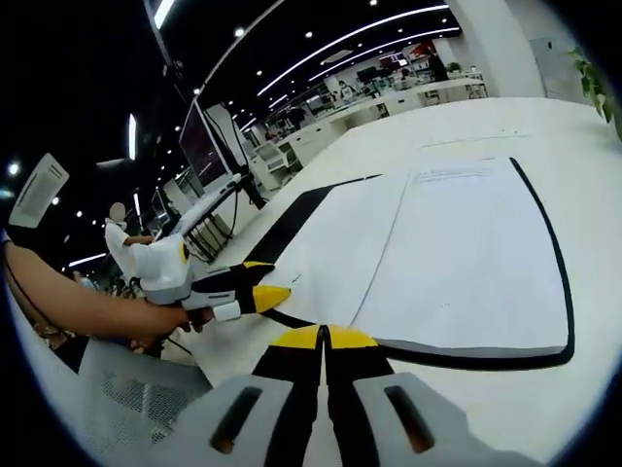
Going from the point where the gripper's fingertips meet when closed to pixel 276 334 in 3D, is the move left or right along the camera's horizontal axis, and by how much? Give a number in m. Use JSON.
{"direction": "left", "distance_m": 0.052}

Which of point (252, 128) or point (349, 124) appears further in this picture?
point (252, 128)

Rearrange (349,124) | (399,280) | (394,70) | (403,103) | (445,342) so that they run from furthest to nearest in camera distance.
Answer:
(394,70) > (349,124) > (403,103) > (399,280) > (445,342)

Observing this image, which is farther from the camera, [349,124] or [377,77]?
[377,77]

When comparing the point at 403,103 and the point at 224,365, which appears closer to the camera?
the point at 224,365

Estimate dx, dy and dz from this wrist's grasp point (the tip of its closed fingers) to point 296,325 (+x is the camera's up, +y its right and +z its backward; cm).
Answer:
(-3.2, -2.8, -8.1)

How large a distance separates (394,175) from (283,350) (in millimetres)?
338

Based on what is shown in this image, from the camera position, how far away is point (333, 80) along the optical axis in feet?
15.031

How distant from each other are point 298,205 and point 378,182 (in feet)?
0.644

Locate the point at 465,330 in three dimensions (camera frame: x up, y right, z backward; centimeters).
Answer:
(-6.5, 10.3, -10.7)

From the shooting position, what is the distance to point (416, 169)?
30.8cm

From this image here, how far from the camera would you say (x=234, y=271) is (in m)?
0.277

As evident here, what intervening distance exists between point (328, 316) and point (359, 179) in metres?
0.314

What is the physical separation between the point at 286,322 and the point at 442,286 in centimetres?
16.7

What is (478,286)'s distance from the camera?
0.123m

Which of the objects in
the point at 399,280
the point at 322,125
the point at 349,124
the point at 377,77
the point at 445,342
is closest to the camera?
the point at 445,342

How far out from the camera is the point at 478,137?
0.307m

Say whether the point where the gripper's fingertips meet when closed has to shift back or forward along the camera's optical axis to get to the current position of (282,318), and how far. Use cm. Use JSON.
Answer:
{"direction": "forward", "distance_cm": 9.9}

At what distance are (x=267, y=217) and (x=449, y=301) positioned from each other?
467 millimetres

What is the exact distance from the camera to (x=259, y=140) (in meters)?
5.168

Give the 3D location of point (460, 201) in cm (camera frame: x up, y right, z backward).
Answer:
(4.4, 16.9, -20.1)

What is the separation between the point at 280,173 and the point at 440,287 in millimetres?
3496

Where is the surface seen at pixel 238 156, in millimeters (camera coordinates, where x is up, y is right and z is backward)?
(1813, -1769, -4014)

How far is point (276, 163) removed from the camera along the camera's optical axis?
3.162m

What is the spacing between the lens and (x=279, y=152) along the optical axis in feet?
9.871

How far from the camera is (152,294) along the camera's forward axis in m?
0.168

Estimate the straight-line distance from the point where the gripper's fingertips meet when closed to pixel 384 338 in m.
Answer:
0.051
